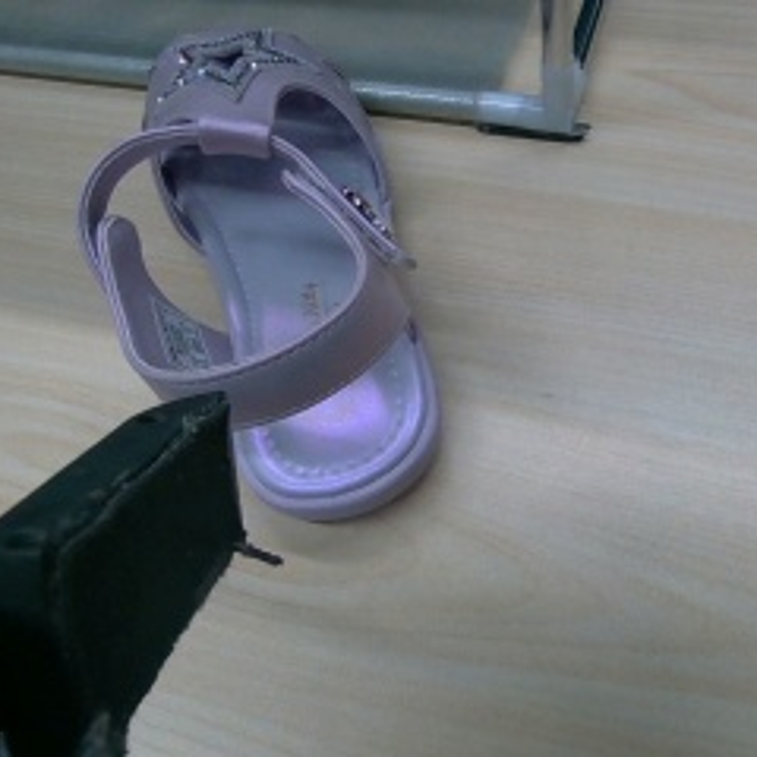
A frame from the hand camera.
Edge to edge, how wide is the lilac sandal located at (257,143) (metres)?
0.064 m, roughly.
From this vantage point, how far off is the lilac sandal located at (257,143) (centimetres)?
Somewhere near 15.8 cm.
